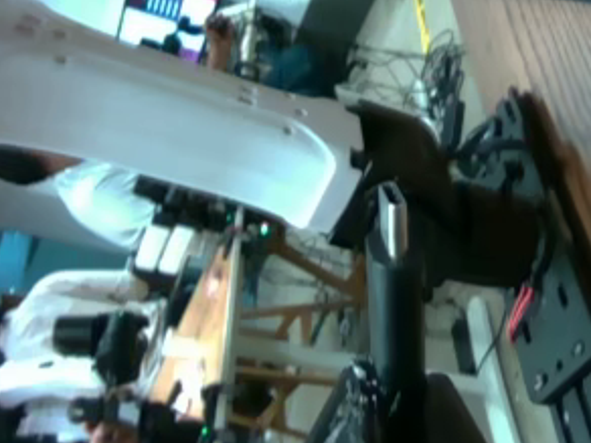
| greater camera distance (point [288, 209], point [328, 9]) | Point [328, 9] |
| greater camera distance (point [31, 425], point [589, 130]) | Point [31, 425] |
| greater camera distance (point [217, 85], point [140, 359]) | Point [140, 359] |
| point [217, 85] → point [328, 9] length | 3.72m |
